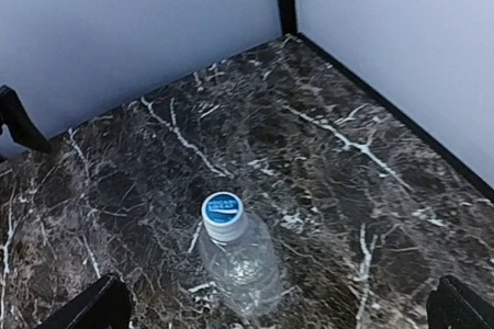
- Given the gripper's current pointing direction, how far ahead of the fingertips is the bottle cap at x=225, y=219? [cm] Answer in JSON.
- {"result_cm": 13.3}
